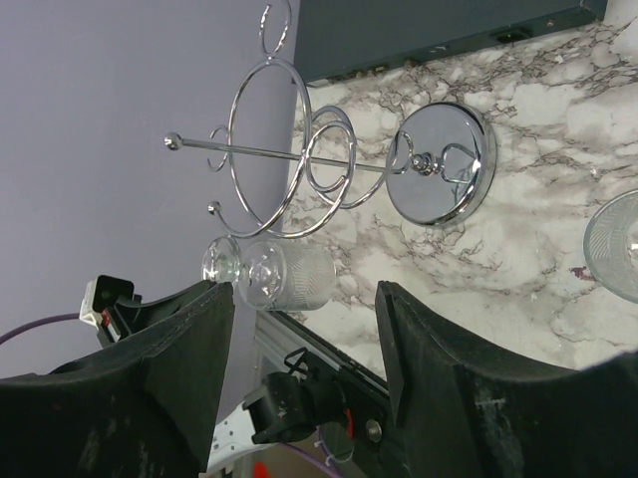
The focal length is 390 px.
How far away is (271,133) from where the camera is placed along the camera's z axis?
76.6cm

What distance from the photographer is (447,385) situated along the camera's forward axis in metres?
0.070

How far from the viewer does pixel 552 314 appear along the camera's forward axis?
1.191 feet

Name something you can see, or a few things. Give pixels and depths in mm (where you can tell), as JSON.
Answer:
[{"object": "rack", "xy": [439, 164], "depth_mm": 442}, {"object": "hanging glass", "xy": [294, 279]}]

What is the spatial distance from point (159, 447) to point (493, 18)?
0.429 metres

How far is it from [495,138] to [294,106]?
1.552 ft

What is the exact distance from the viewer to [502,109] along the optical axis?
0.403 m

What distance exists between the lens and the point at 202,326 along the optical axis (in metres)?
0.109

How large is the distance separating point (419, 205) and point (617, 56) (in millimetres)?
223

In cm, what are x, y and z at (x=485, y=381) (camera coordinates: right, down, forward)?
(2.3, 2.0, 5.5)

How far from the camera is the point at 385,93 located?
539 mm

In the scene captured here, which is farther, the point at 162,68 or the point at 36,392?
the point at 162,68

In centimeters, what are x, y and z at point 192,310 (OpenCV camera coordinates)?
(-3.8, 2.0, 11.3)

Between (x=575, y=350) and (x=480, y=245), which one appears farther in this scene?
(x=480, y=245)

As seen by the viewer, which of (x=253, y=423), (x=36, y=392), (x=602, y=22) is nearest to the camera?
(x=36, y=392)

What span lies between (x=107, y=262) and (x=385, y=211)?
0.462 m

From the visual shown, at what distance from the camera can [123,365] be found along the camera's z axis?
0.075m

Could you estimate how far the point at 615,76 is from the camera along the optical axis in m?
0.323
